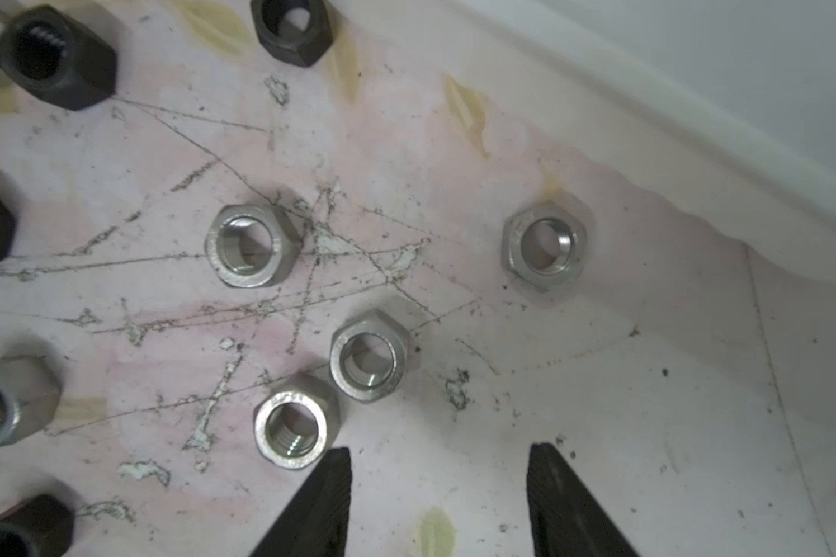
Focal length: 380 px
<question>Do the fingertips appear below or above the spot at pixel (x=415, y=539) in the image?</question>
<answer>Above</answer>
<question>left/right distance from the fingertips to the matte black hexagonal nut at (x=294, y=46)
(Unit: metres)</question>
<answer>Left: 0.04m</answer>
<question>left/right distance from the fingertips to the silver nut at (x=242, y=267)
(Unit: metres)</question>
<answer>Left: 0.06m</answer>
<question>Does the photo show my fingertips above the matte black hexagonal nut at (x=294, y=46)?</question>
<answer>No</answer>
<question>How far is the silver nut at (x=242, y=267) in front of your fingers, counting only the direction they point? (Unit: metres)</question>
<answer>Around 0.04m</answer>
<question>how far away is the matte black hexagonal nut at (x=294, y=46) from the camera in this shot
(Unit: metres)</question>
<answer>Around 0.11m</answer>
